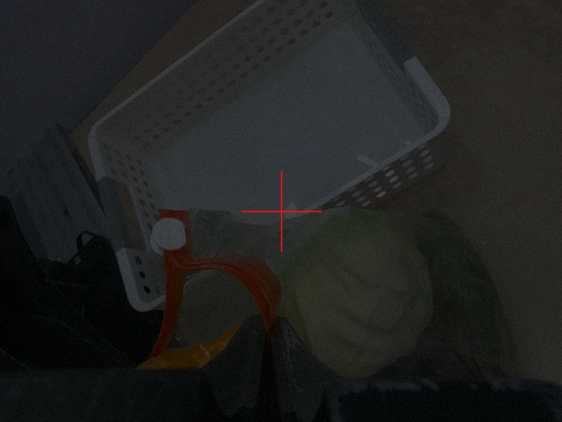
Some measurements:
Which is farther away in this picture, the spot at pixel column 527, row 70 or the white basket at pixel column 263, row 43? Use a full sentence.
Comparing the white basket at pixel column 263, row 43 and the spot at pixel column 527, row 70, the more distant object is the white basket at pixel column 263, row 43.
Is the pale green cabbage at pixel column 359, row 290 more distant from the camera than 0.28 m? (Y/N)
N
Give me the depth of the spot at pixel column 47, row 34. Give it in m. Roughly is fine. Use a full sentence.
The spot at pixel column 47, row 34 is at a depth of 0.54 m.
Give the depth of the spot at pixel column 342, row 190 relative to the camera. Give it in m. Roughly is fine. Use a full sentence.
Relative to the camera, the spot at pixel column 342, row 190 sits at a depth of 0.34 m.
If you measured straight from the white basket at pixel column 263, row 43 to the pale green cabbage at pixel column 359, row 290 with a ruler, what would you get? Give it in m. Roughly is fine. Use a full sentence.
Measured in 3D, the distance from the white basket at pixel column 263, row 43 to the pale green cabbage at pixel column 359, row 290 is 0.32 m.
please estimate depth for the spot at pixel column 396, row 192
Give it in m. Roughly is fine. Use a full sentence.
The spot at pixel column 396, row 192 is at a depth of 0.41 m.
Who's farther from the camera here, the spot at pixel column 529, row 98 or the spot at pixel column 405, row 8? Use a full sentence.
Of the spot at pixel column 529, row 98 and the spot at pixel column 405, row 8, the one with the larger depth is the spot at pixel column 405, row 8.
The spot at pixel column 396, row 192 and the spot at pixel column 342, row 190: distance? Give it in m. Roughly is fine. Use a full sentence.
The segment joining the spot at pixel column 396, row 192 and the spot at pixel column 342, row 190 has a length of 0.08 m.
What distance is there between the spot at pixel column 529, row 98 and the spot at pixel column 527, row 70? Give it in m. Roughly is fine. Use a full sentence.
From the spot at pixel column 529, row 98 to the spot at pixel column 527, row 70 it is 0.03 m.
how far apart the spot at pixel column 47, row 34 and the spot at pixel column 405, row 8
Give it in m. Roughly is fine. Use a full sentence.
The actual distance between the spot at pixel column 47, row 34 and the spot at pixel column 405, row 8 is close to 0.41 m.
